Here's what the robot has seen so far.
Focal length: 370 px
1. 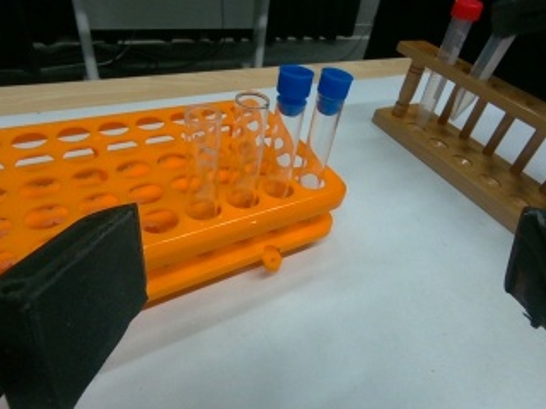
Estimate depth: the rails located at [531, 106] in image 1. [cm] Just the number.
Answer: 26.6
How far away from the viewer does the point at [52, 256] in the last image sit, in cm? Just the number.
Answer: 6.5
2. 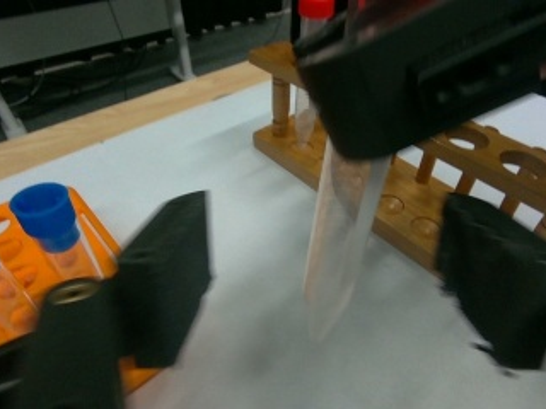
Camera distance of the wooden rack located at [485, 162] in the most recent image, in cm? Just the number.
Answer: 17.4
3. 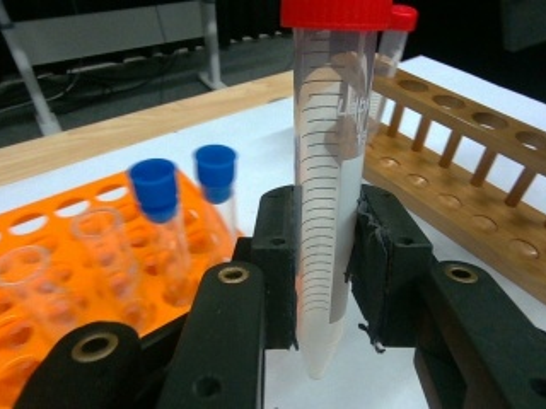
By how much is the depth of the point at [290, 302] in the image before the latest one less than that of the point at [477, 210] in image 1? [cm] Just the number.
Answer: 8.3
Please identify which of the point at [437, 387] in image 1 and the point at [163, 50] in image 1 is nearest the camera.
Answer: point at [437, 387] in image 1
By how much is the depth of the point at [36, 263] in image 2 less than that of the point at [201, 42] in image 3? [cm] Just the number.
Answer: 198.6
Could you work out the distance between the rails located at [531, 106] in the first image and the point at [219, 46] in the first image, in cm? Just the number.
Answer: 210.9
